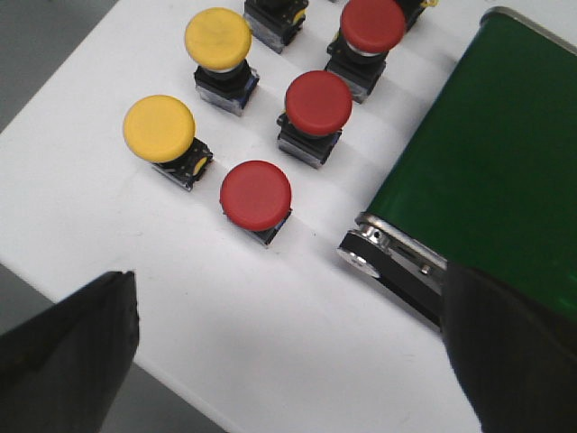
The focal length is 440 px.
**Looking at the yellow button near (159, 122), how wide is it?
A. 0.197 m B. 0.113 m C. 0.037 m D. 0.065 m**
C.

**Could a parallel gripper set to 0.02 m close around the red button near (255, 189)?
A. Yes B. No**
B.

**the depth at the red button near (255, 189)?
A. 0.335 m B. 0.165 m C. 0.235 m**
C.

